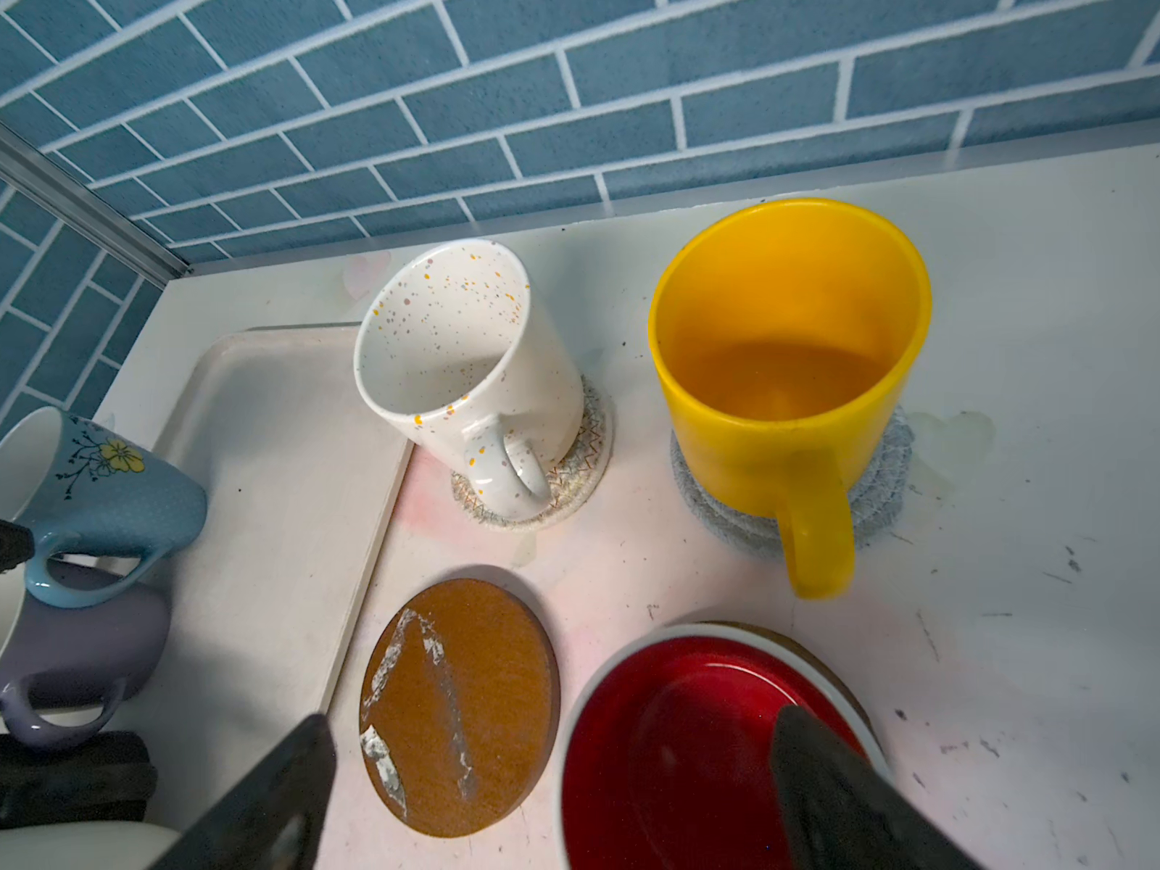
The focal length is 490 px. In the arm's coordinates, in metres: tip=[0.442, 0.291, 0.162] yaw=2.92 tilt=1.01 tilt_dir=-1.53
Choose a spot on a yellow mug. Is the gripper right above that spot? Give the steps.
Yellow mug: at (793, 297)
Where the gripper would land: (661, 733)
Error right in the picture ≈ 0.078 m
Error up in the picture ≈ 0.140 m
Picture right, in the arm's axes = (cos(yaw), sin(yaw)) = (cos(2.92), sin(2.92)) = (-0.976, 0.220)
Picture up, in the arm's axes = (-sin(yaw), cos(yaw)) = (-0.220, -0.976)
Move = error right × picture right + error up × picture up = 0.078 × (-0.976, 0.220) + 0.140 × (-0.220, -0.976) = (-0.107, -0.119) m
Goal = tip + move = (0.442, 0.291) + (-0.107, -0.119) = (0.335, 0.172) m
Distance to move = √((-0.107)² + (-0.119)²) = 0.160 m
Lined up (within 0.02 m)? 0.160 ≥ 0.02, so no
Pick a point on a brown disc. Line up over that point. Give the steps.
Brown disc: at (460, 686)
Where the gripper would land: (661, 733)
Error right in the picture ≈ -0.098 m
Error up in the picture ≈ 0.020 m
Picture right, in the arm's axes = (cos(yaw), sin(yaw)) = (cos(2.92), sin(2.92)) = (-0.976, 0.220)
Picture up, in the arm's axes = (-sin(yaw), cos(yaw)) = (-0.220, -0.976)
Move = error right × picture right + error up × picture up = -0.098 × (-0.976, 0.220) + 0.020 × (-0.220, -0.976) = (0.091, -0.041) m
Goal = tip + move = (0.442, 0.291) + (0.091, -0.041) = (0.533, 0.250) m
Distance to move = √(0.091² + (-0.041)²) = 0.100 m
Lined up before the move (within 0.02 m)? 0.100 ≥ 0.02, so no
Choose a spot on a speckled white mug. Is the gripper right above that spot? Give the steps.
Speckled white mug: at (460, 321)
Where the gripper would land: (661, 733)
Error right in the picture ≈ -0.076 m
Error up in the picture ≈ 0.184 m
Picture right, in the arm's axes = (cos(yaw), sin(yaw)) = (cos(2.92), sin(2.92)) = (-0.976, 0.220)
Picture up, in the arm's axes = (-sin(yaw), cos(yaw)) = (-0.220, -0.976)
Move = error right × picture right + error up × picture up = -0.076 × (-0.976, 0.220) + 0.184 × (-0.220, -0.976) = (0.034, -0.196) m
Goal = tip + move = (0.442, 0.291) + (0.034, -0.196) = (0.476, 0.095) m
Distance to move = √(0.034² + (-0.196)²) = 0.199 m
Lined up (within 0.02 m)? 0.199 ≥ 0.02, so no
